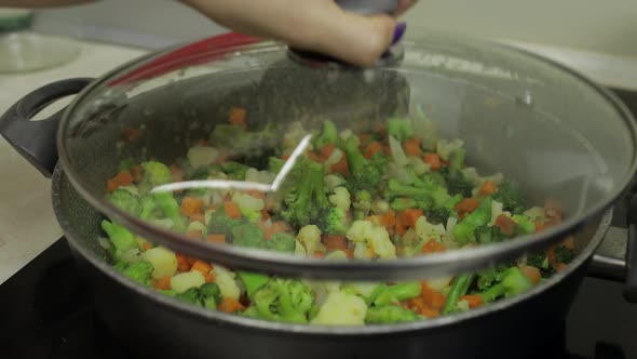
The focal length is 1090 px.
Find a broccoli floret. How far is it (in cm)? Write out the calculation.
Position in the image: (282, 301)
Edge pixels: (251, 304), (313, 298)
Span in pixels = √((313 - 251)² + (304 - 298)²) = 62 px
Real span ≈ 2.9 cm
Distance = focal length · real span / span in pixels = 1090 · 2.9 / 62 = 51.0 cm
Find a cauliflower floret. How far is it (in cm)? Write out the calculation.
Position in the image: (341, 310)
Edge pixels: (312, 319), (366, 307)
Span in pixels = √((366 - 312)² + (319 - 307)²) = 55 px
Real span ≈ 2.5 cm
Distance = focal length · real span / span in pixels = 1090 · 2.5 / 55 = 49.5 cm
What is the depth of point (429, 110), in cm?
61.7
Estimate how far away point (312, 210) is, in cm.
55.0
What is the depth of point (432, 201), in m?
0.579
